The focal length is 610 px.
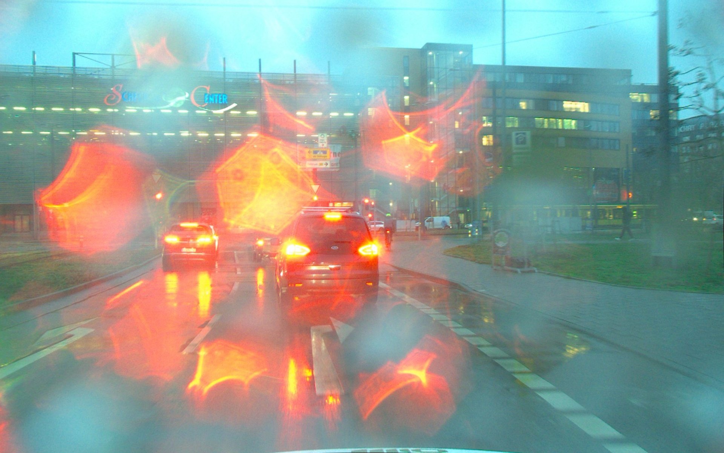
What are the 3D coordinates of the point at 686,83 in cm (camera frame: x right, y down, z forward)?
(737, -306, 1408)

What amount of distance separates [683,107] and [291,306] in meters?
10.7

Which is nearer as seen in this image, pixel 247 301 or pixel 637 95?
pixel 247 301

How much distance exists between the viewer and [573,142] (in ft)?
54.7

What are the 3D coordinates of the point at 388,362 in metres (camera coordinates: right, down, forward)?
(0.36, 2.29, 10.50)

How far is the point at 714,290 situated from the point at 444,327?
6.40 metres

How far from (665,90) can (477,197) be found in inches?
214

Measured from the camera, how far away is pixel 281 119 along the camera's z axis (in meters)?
39.8

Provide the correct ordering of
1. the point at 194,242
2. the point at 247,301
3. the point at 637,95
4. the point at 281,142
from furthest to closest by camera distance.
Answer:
the point at 281,142
the point at 194,242
the point at 637,95
the point at 247,301

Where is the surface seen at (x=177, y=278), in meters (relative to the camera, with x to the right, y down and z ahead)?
(-6.92, 1.93, 22.05)

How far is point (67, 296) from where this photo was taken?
1291 centimetres

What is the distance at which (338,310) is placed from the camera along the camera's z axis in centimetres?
1046

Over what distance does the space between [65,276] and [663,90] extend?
56.5 feet

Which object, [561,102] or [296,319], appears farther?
[561,102]

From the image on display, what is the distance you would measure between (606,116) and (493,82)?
310 cm

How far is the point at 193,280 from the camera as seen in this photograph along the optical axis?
72.7 ft

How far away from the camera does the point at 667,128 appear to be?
17106 millimetres

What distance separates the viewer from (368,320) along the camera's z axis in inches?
417

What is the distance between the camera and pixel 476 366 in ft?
55.6

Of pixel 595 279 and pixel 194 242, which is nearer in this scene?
pixel 595 279

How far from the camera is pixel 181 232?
72.8 feet

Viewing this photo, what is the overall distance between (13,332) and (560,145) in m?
13.6

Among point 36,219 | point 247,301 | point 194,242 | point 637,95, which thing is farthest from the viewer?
point 36,219
